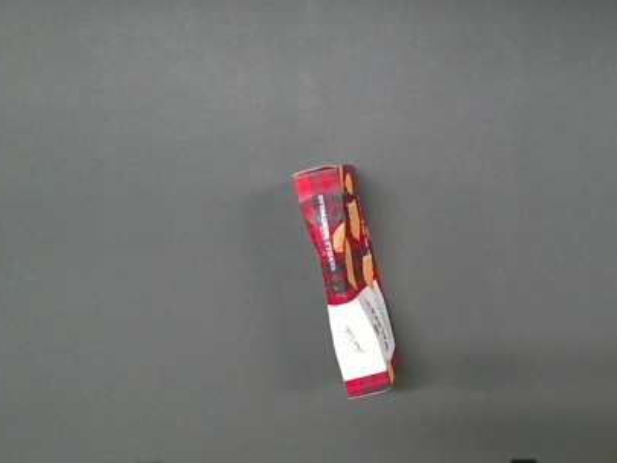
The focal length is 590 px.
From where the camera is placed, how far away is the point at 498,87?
58.6cm

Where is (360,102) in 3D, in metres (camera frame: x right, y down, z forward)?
(0.054, -0.130, 0.611)

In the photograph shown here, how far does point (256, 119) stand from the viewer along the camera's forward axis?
24.81 inches

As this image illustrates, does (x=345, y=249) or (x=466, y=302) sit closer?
(x=345, y=249)

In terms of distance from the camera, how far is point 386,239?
0.617 m

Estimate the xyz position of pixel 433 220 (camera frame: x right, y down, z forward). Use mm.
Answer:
(130, -12, 607)

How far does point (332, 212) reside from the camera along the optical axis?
54.3cm

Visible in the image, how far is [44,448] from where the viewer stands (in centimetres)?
70.2

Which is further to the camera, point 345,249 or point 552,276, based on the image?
point 552,276

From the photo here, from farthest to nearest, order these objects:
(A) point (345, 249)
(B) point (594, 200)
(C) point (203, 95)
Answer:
(C) point (203, 95) → (B) point (594, 200) → (A) point (345, 249)

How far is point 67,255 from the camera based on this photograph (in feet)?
2.220

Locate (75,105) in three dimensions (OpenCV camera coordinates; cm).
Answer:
(-24.1, -13.0, 66.0)

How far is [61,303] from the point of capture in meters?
0.683

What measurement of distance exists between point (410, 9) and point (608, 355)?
411 millimetres

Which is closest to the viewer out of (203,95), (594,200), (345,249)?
(345,249)

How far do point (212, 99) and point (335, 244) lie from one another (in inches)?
8.47

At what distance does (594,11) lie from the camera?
56.6cm

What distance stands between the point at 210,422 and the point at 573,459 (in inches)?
15.91

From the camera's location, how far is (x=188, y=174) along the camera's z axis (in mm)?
647

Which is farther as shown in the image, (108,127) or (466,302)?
(108,127)

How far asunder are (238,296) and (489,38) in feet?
1.218

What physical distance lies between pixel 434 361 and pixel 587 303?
17.1 centimetres

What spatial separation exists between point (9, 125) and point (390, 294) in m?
0.442
